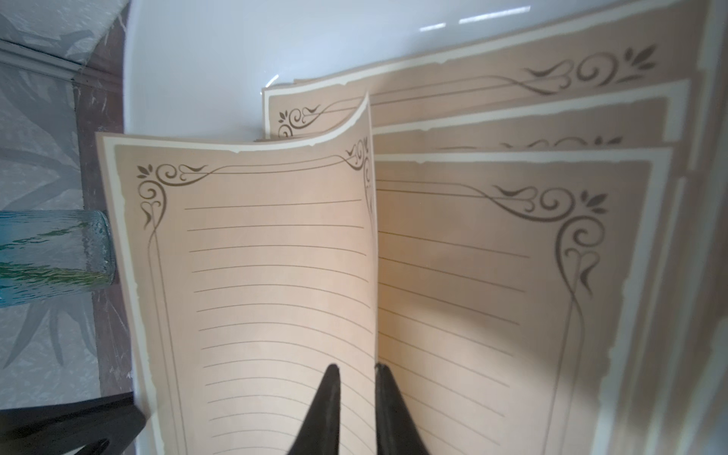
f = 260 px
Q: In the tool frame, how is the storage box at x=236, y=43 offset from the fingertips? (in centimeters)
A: Left: 6.1 cm, up: 10.8 cm and forward: 9.0 cm.
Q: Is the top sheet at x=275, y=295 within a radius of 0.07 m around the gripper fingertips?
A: No.
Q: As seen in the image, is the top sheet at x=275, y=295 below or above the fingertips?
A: Above.
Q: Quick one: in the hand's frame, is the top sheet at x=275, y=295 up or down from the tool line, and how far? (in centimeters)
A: Down: 2.0 cm.
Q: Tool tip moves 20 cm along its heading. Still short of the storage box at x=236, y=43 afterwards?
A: No.
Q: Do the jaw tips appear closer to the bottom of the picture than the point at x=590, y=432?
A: No.
